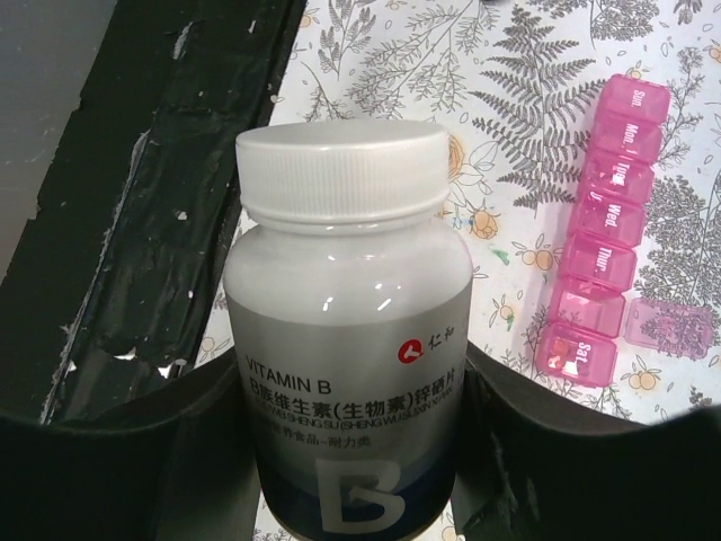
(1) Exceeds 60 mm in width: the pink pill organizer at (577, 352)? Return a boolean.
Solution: false
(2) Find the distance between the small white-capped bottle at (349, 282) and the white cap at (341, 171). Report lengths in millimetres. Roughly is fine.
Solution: about 17 mm
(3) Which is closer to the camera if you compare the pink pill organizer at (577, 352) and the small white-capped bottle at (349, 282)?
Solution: the small white-capped bottle
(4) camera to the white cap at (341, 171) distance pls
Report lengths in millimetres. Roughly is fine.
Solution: about 67 mm
